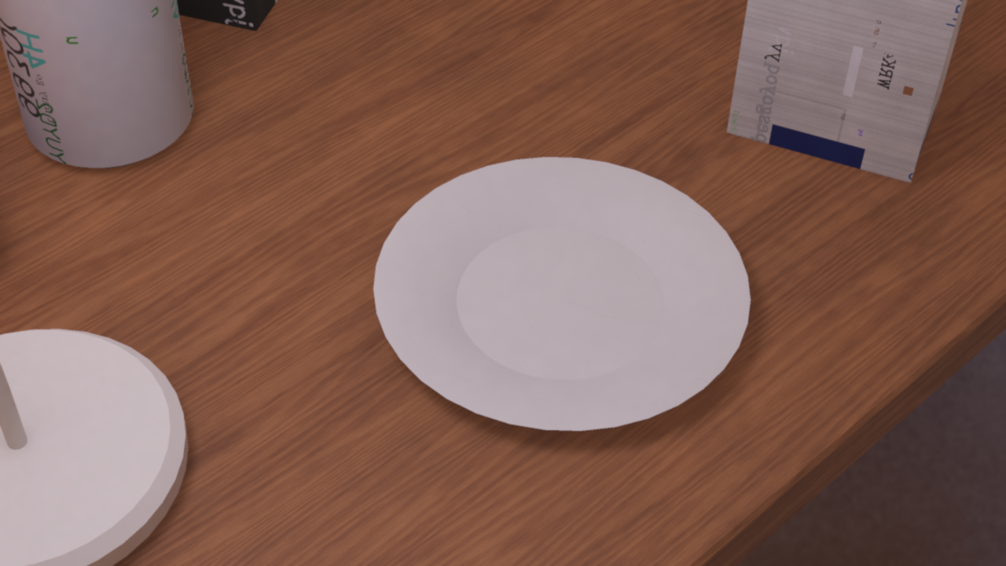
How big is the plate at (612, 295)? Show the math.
Physical span: about 15.4 cm
Opposite edges: (373, 287), (749, 300)
Span in the image = sqrt((749 - 373)^2 + (300 - 287)^2) = 376 px
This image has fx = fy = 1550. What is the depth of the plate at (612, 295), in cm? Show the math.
Distance = focal length * physical span / span in the image = 1550 * 15.4 / 376 = 63.5 cm
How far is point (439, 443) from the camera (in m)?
0.599
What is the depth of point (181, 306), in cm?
64.6
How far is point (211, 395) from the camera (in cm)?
61.4
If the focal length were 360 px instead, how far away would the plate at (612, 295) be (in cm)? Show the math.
Distance = focal length * physical span / span in the image = 360 * 15.4 / 376 = 14.7 cm
